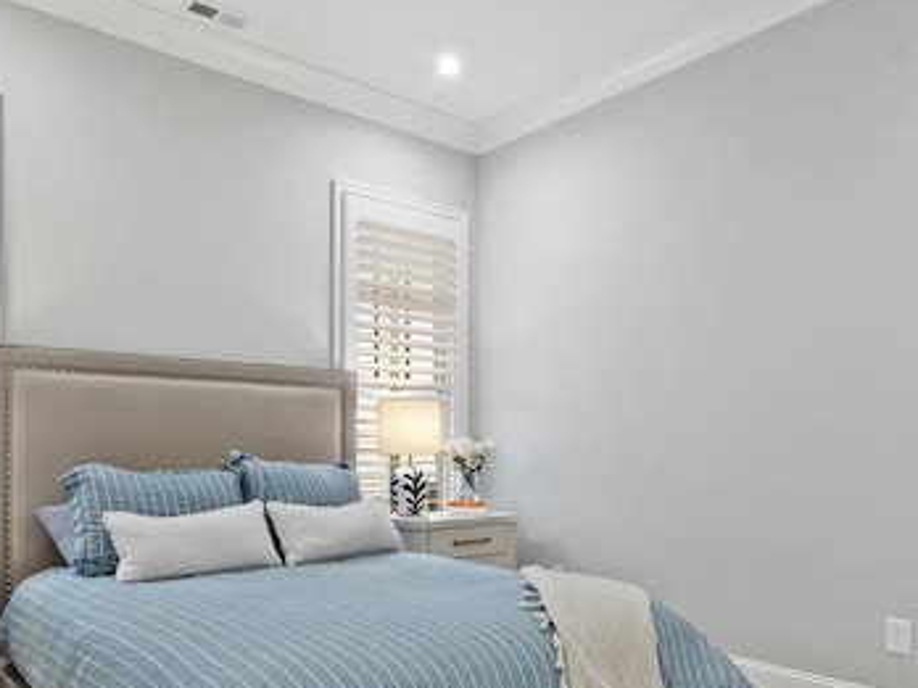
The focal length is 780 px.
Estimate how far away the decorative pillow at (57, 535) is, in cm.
290.4
